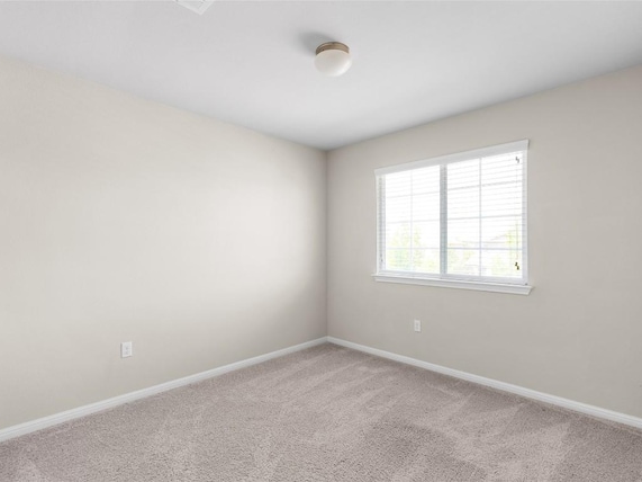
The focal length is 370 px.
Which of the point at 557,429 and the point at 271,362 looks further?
the point at 271,362

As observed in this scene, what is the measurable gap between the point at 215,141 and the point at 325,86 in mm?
1279

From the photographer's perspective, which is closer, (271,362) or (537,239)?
(537,239)

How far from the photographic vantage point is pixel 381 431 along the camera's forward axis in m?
2.43

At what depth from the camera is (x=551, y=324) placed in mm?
2820

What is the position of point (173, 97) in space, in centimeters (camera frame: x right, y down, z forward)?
(-120, -116, 298)

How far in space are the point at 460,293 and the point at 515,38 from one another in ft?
6.81

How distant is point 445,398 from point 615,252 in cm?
163

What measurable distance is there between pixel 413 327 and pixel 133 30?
10.9 feet

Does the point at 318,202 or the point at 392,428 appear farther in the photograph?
the point at 318,202

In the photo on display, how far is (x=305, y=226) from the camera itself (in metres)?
4.35

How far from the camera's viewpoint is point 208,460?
2.13 m

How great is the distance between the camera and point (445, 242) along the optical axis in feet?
11.5

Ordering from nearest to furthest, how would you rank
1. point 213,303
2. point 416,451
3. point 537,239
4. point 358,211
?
1. point 416,451
2. point 537,239
3. point 213,303
4. point 358,211

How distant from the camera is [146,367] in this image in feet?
9.89

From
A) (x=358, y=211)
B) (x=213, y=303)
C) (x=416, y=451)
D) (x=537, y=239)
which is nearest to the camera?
(x=416, y=451)

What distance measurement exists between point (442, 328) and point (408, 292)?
49cm

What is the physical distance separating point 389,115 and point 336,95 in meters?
0.67

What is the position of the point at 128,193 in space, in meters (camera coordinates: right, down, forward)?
(-1.52, -0.38, 2.91)

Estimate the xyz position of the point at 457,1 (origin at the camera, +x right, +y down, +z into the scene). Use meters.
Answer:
(0.68, -1.19, 1.82)

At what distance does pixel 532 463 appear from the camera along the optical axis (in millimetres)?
2067

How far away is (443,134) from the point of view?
3.47 m

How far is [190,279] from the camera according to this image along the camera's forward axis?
3.30 m
